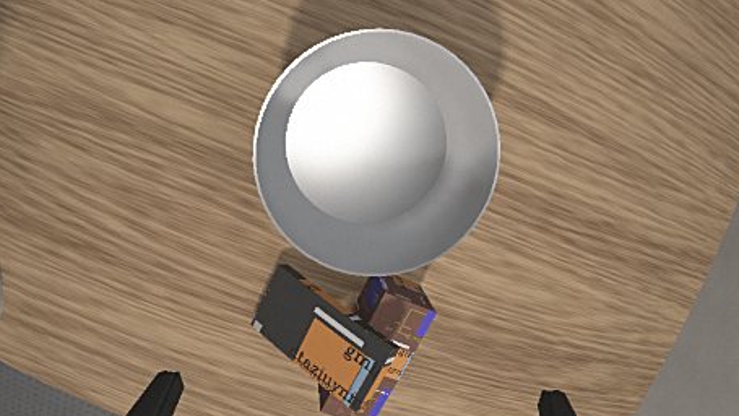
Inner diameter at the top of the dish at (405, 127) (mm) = 136
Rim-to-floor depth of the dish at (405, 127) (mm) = 56
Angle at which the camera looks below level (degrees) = 74
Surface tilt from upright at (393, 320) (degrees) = 90
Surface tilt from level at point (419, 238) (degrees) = 75
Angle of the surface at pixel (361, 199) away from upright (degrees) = 90
